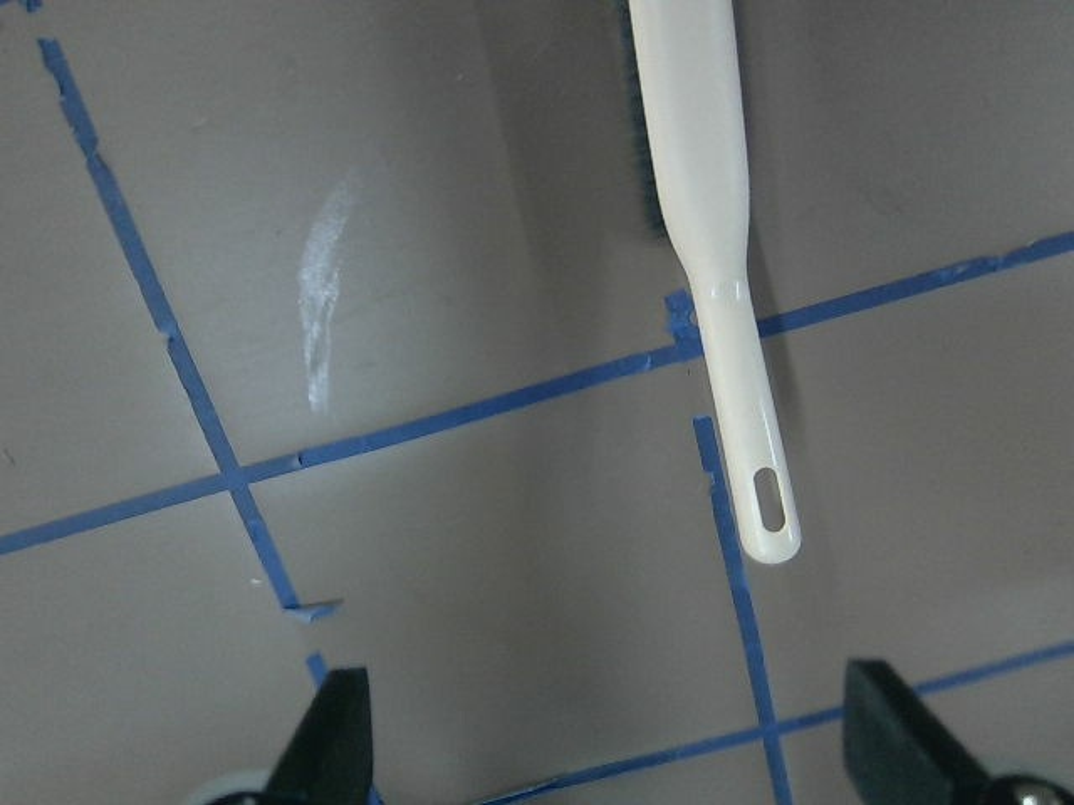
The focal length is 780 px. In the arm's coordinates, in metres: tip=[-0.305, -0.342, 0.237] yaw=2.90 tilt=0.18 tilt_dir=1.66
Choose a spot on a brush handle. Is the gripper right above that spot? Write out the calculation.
Brush handle: at (683, 37)
Going straight down, the gripper lands at: (539, 382)
Offset right in the picture ≈ 0.056 m
Offset up in the picture ≈ 0.150 m
Picture right, in the arm's axes = (cos(yaw), sin(yaw)) = (cos(2.90), sin(2.90)) = (-0.971, 0.239)
Picture up, in the arm's axes = (-sin(yaw), cos(yaw)) = (-0.239, -0.971)
Move = offset right * picture right + offset up * picture up = 0.056 * (-0.971, 0.239) + 0.150 * (-0.239, -0.971) = (-0.090, -0.132) m
Goal = tip + move = (-0.305, -0.342) + (-0.090, -0.132) = (-0.395, -0.474) m
Distance to move = sqrt((-0.090)^2 + (-0.132)^2) = 0.160 m
Lined up (within 0.02 m)? 0.160 >= 0.02, so no
